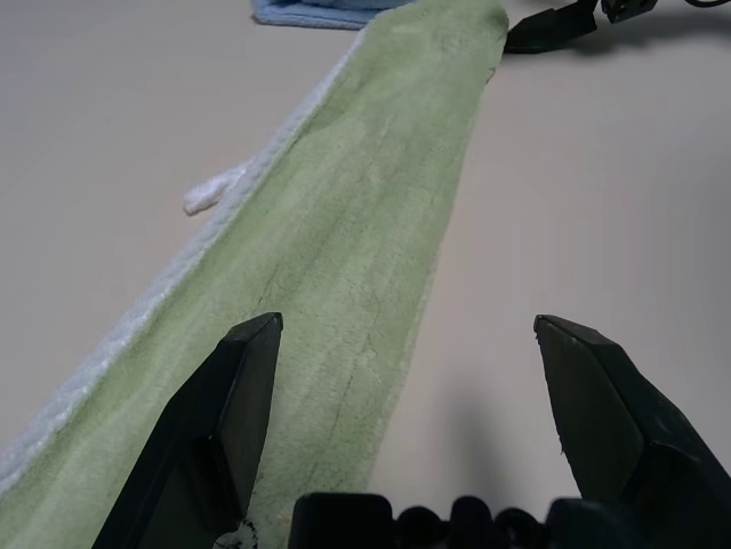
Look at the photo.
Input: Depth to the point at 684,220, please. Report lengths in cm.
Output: 22.9 centimeters
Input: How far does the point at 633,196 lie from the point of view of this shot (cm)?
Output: 24.3 centimeters
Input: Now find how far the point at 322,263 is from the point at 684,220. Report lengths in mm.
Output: 187 millimeters
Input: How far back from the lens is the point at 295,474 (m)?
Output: 0.141 meters
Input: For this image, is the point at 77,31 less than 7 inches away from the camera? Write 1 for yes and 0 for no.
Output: 0
